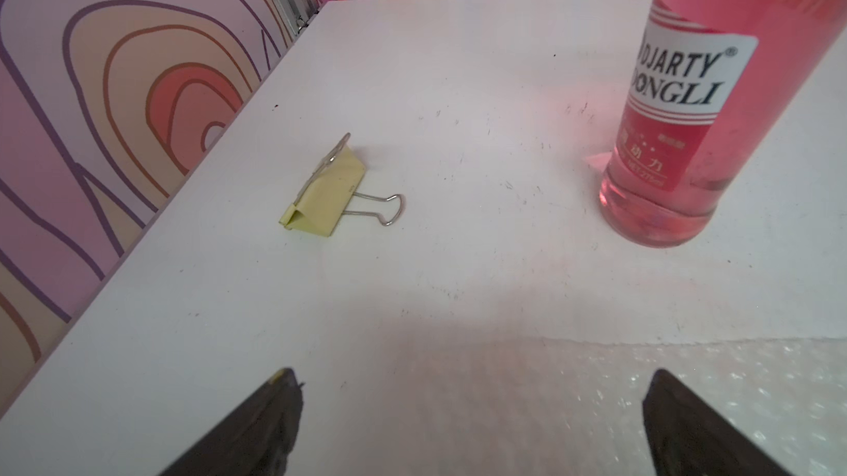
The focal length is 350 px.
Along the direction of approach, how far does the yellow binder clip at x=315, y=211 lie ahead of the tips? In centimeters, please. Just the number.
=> 11.4
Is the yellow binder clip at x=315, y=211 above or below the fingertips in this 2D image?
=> Above.
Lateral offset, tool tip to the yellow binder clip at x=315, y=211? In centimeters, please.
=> 8.8 to the left
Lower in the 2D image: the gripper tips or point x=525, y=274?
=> The gripper tips.
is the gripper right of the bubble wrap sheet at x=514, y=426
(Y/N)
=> N.
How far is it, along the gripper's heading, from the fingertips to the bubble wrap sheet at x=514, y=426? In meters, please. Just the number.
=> 0.023
